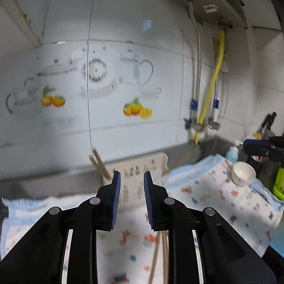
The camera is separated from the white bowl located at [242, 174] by 491mm.
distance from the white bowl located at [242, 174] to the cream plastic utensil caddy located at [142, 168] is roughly 495mm
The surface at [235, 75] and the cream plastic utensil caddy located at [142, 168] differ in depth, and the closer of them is the cream plastic utensil caddy located at [142, 168].
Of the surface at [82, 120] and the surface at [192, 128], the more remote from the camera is the surface at [192, 128].
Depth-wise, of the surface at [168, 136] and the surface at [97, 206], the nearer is the surface at [97, 206].
